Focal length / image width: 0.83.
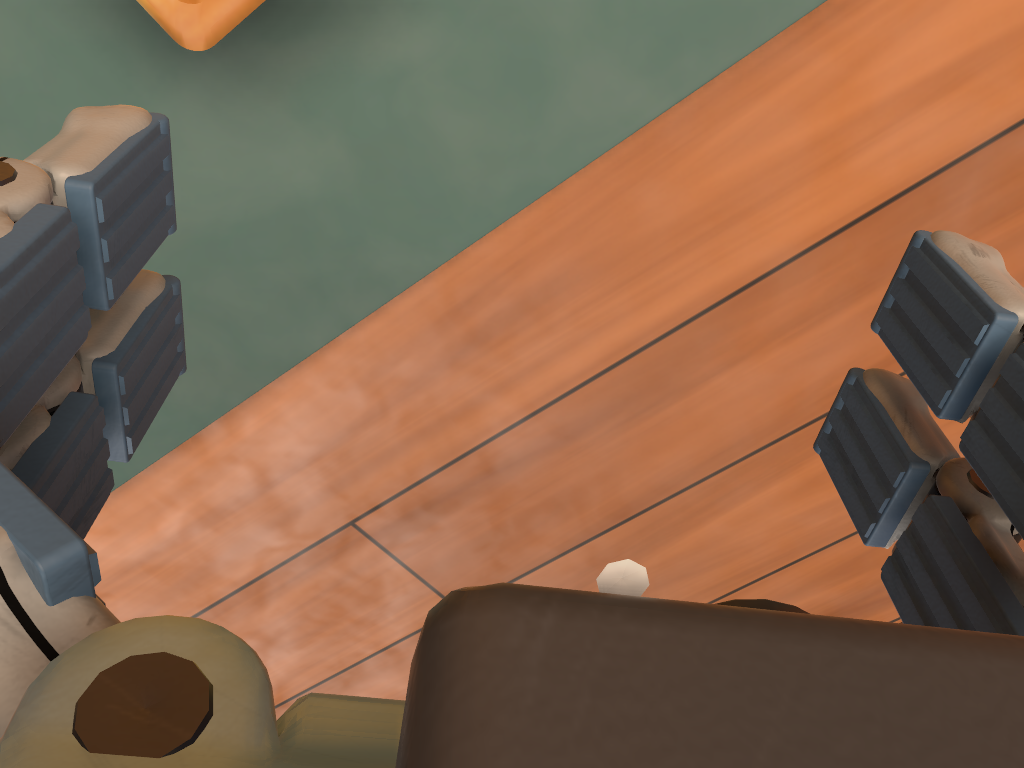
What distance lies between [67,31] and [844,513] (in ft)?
1.361

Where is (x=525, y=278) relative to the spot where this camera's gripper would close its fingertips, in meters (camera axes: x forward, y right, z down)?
(0.210, 0.002, -0.030)

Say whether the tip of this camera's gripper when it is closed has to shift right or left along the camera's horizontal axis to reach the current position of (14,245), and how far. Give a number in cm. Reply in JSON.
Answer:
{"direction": "left", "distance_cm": 5.8}

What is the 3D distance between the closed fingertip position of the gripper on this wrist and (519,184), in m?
0.190

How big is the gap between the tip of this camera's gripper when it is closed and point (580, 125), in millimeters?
187

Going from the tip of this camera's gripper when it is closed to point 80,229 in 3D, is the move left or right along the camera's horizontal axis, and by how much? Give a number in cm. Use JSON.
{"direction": "left", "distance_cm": 5.9}

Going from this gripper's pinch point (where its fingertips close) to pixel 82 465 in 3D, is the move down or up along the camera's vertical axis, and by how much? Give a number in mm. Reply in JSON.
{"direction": "down", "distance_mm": 26}

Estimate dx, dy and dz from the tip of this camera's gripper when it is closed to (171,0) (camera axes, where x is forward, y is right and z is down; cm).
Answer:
(8.7, -9.8, -9.1)

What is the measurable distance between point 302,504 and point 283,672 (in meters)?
0.139

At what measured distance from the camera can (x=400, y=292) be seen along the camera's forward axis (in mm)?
353

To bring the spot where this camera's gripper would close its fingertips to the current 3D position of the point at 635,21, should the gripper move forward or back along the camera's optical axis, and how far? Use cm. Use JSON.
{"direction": "forward", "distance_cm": 14.7}

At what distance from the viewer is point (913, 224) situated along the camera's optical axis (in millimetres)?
357

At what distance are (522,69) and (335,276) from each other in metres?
0.110

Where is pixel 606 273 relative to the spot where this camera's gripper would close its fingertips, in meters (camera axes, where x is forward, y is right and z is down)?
(0.211, 0.036, -0.032)

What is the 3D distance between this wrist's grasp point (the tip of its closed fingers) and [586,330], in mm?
230

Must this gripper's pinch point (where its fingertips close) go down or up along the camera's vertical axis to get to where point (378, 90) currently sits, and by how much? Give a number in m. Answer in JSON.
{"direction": "up", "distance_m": 0.090}

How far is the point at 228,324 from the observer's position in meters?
0.356

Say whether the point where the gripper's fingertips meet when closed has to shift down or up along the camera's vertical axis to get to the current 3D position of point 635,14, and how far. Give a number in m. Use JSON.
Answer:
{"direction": "up", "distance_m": 0.113}

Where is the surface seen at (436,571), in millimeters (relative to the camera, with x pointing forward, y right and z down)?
(463, -41, 102)

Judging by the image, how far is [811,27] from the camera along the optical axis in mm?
306
